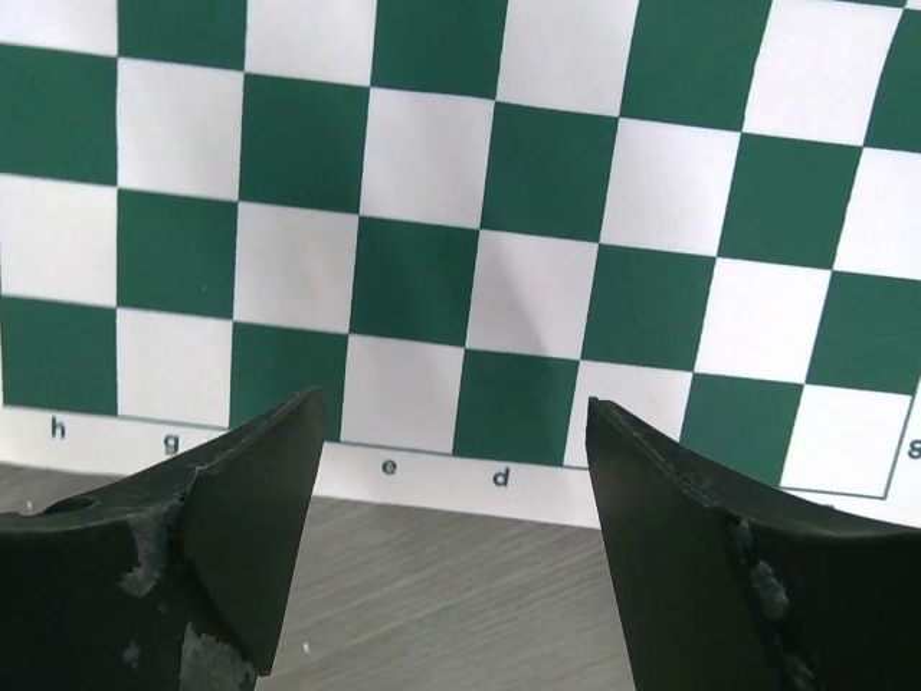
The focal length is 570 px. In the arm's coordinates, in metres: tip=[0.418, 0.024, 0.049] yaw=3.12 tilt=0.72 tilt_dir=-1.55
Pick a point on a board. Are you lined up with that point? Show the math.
Board: at (432, 274)
Spot straight below the gripper: (457, 384)
Error right in the picture ≈ -0.008 m
Error up in the picture ≈ 0.035 m
Picture right, in the arm's axes = (cos(yaw), sin(yaw)) = (cos(3.12), sin(3.12)) = (-1.000, 0.022)
Picture up, in the arm's axes = (-sin(yaw), cos(yaw)) = (-0.022, -1.000)
Move = error right * picture right + error up * picture up = -0.008 * (-1.000, 0.022) + 0.035 * (-0.022, -1.000) = (0.007, -0.035) m
Goal = tip + move = (0.418, 0.024) + (0.007, -0.035) = (0.425, -0.011) m
Distance to move = sqrt(0.007^2 + (-0.035)^2) = 0.036 m
Lined up (within 0.02 m)? 0.036 >= 0.02, so no
